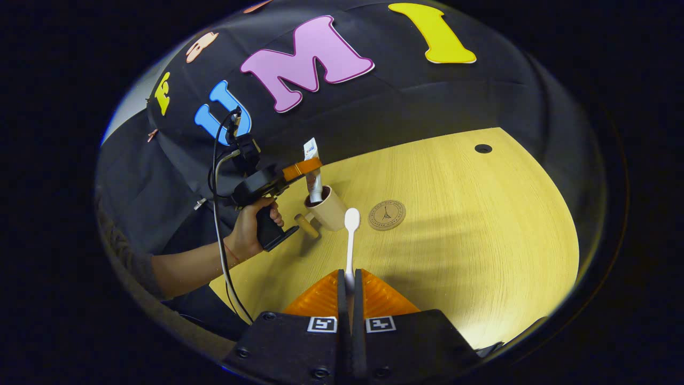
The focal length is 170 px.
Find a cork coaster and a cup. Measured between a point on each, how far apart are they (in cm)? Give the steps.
Cork coaster: pixel (388, 213), depth ~ 38.6 cm
Cup: pixel (328, 210), depth ~ 38.3 cm
Offset in the image plane ~ 13.6 cm
Depth offset = 38.6 - 38.3 = 0.3 cm
Straight-line distance = sqrt(offset in the image plane**2 + depth offset**2) = sqrt(13.6**2 + 0.3**2) = 13.6 cm
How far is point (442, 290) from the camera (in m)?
0.200
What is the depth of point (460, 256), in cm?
22.5
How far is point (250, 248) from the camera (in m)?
0.245
